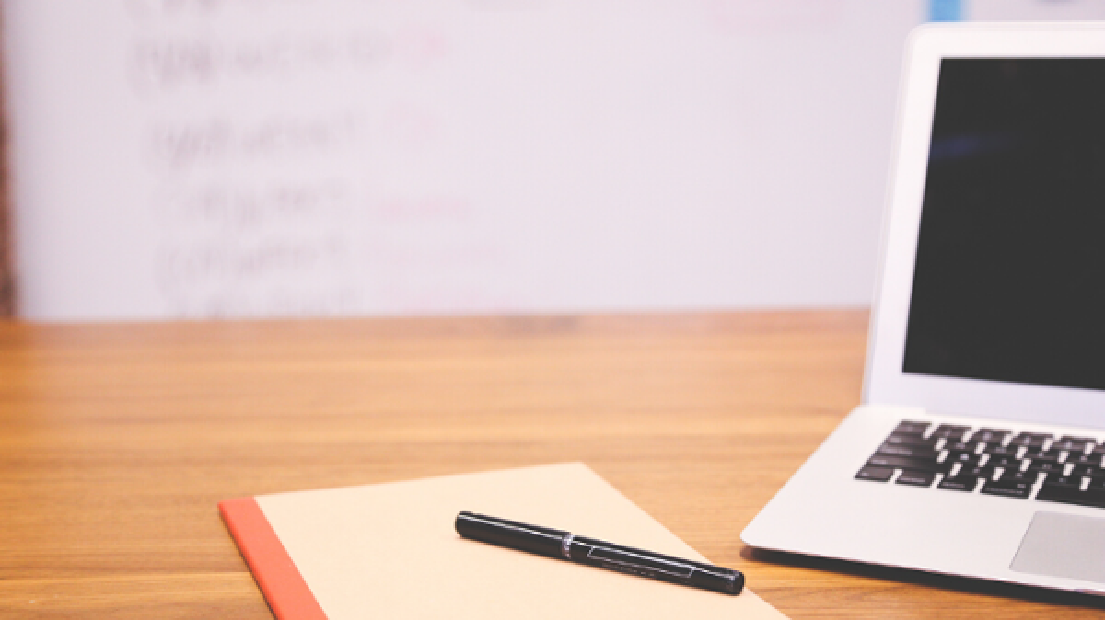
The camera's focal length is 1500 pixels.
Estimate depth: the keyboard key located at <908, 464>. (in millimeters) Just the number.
650
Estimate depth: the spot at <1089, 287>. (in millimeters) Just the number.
702
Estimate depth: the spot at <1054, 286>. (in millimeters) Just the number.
707
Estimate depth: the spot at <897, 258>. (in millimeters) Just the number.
740
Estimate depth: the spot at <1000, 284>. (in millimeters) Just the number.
718
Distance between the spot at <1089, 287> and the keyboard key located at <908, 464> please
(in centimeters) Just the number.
13.5
